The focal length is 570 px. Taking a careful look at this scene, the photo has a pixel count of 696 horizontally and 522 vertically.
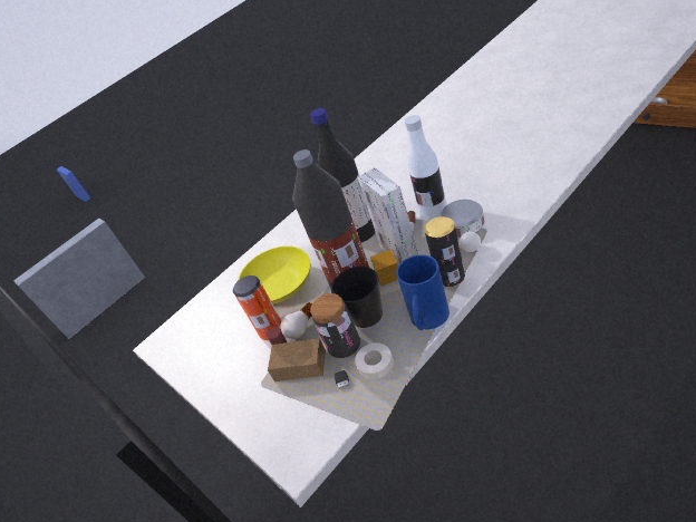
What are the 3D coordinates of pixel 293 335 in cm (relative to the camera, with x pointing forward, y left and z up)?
(105.7, 10.1, -13.8)

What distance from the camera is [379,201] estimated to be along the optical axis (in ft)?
3.411

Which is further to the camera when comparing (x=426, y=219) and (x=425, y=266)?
(x=426, y=219)

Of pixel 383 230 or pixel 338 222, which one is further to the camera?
pixel 383 230

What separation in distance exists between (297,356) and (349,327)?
0.109m

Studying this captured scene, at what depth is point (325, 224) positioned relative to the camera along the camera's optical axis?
39.12 inches

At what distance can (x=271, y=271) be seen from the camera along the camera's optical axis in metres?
1.238

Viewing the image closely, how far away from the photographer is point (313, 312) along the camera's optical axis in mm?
959

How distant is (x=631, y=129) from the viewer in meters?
2.534

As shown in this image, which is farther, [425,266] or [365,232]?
[365,232]

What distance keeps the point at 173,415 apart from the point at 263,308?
1246 millimetres

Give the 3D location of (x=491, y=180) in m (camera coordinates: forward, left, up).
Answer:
(1.264, -0.313, 0.177)

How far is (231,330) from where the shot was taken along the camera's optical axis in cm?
114.8

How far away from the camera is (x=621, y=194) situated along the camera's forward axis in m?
2.267

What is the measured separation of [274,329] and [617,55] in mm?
1136

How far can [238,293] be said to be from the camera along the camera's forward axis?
1.017 metres

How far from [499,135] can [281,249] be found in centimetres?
59.0
